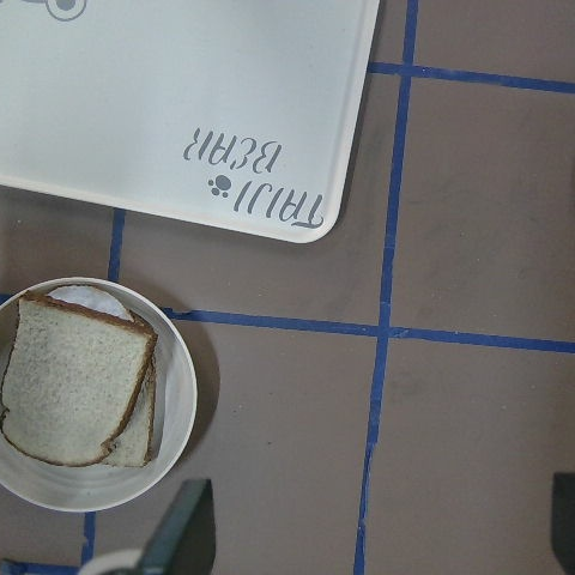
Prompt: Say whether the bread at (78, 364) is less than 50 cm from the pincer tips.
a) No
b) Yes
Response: b)

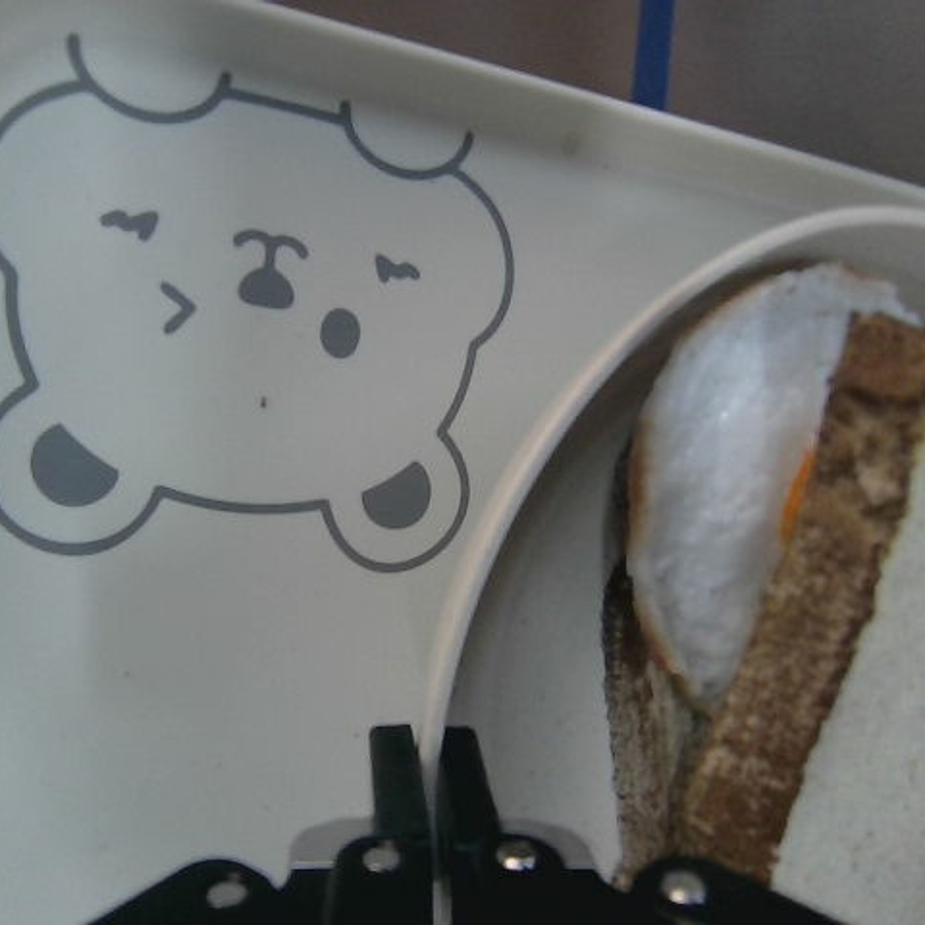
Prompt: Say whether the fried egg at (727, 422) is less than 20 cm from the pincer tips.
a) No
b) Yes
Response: b)

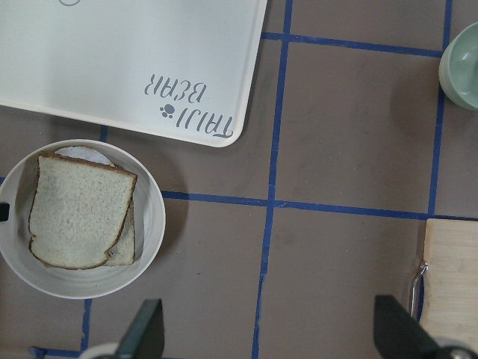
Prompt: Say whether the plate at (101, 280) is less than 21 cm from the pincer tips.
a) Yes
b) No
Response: b)

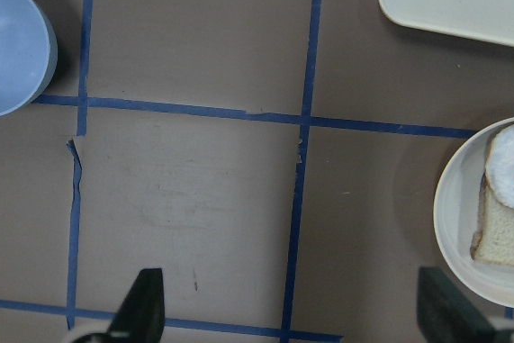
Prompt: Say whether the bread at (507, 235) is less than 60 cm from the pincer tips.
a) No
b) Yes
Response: b)

